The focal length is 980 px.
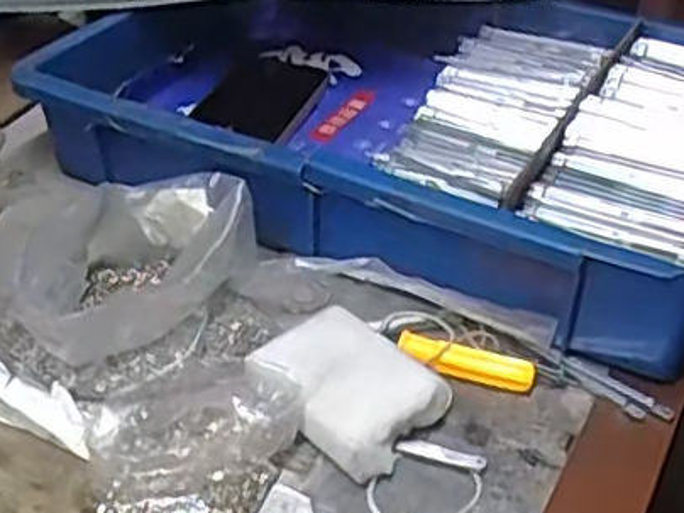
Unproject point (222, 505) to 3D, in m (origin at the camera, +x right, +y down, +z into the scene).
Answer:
(-0.051, 0.106, 0.419)

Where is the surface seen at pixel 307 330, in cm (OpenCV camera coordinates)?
(-1.7, 3.6, 48.0)

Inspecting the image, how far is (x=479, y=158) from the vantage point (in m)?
0.619

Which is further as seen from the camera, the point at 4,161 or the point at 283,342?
the point at 4,161

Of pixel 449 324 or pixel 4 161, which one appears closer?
pixel 449 324

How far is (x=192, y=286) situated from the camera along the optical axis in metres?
0.476

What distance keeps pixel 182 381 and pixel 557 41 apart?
1.214 ft

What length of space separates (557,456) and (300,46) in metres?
0.434

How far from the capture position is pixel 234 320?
1.665 feet

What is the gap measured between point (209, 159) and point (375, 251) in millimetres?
103

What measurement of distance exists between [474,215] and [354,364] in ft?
0.302

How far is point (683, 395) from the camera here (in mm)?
475

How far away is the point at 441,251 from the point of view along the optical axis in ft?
1.645

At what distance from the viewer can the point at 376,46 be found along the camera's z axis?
75.4 cm

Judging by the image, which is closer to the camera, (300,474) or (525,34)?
(300,474)

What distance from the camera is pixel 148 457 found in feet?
1.329

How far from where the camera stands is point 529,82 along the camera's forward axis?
2.146 feet

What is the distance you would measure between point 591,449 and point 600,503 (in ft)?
0.095

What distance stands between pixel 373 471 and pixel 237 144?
0.613 feet

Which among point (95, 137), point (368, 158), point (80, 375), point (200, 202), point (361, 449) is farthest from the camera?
point (368, 158)

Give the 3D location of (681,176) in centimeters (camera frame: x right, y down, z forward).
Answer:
(18.1, -4.2, 52.5)

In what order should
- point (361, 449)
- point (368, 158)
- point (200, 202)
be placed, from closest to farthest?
1. point (361, 449)
2. point (200, 202)
3. point (368, 158)

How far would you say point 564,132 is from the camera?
0.547 meters
